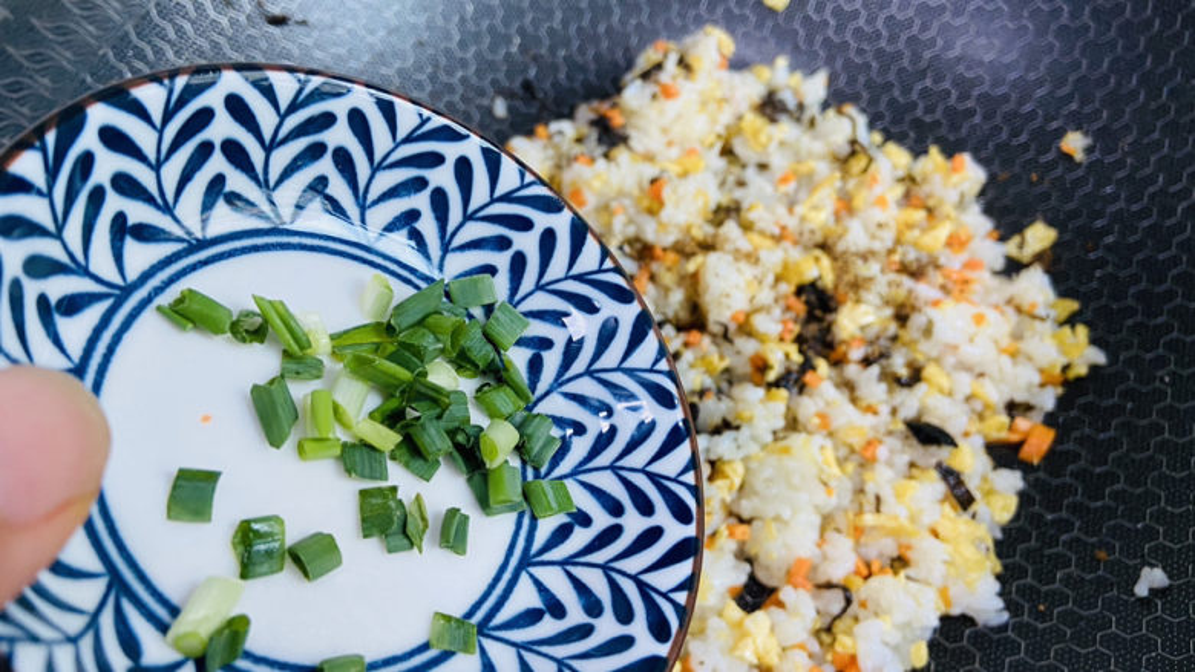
Tell me the width of the green onion piece seen at column 204, row 616 in the real world. Around 6mm
Give me the range from the camera to the green onion piece seen at column 204, row 616. Around 231mm
Figure out the length of the green onion piece seen at column 204, row 616. Around 15mm
